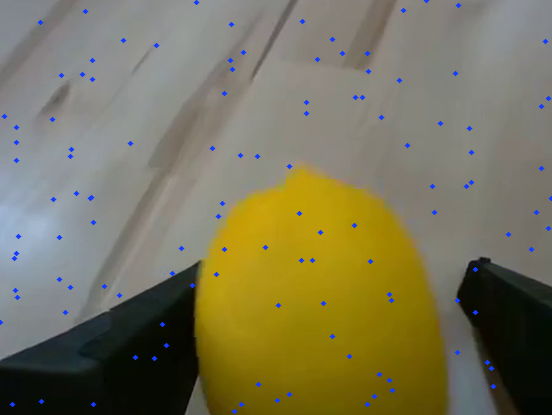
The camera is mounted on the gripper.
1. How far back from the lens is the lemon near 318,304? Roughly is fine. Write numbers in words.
Seven centimetres
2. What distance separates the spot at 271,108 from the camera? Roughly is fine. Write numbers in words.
Fifteen centimetres
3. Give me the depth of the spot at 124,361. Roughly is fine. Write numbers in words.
Six centimetres
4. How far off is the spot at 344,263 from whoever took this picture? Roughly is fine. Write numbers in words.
Seven centimetres
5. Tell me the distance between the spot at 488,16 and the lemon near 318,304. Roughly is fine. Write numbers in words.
Fourteen centimetres
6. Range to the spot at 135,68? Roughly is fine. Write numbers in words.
Eighteen centimetres
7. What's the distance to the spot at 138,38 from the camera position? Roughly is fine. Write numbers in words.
Nineteen centimetres
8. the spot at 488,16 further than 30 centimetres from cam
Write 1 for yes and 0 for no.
0
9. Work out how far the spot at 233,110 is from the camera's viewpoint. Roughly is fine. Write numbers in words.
Fifteen centimetres
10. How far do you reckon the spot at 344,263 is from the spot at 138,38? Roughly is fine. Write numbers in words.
Sixteen centimetres
